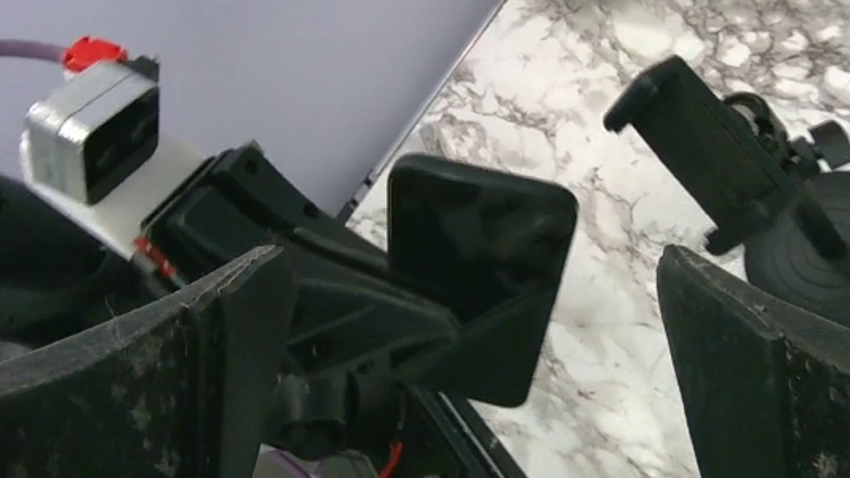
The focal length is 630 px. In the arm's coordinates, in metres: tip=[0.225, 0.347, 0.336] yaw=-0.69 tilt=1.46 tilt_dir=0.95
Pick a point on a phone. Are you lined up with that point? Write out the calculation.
Phone: at (480, 235)
Spot straight below the gripper: (802, 447)
Gap right in the image ≈ -0.044 m
Gap up in the image ≈ 0.047 m
Image right, in the arm's axes = (cos(yaw), sin(yaw)) = (cos(-0.69), sin(-0.69)) = (0.771, -0.637)
Image up, in the arm's axes = (-sin(yaw), cos(yaw)) = (0.637, 0.771)
Move = gap right · image right + gap up · image up = -0.044 · (0.771, -0.637) + 0.047 · (0.637, 0.771) = (-0.004, 0.064) m
Goal = tip + move = (0.225, 0.347) + (-0.004, 0.064) = (0.221, 0.411) m
Distance to move = √((-0.004)² + 0.064²) = 0.064 m
Lined up (within 0.02 m)? 0.064 ≥ 0.02, so no
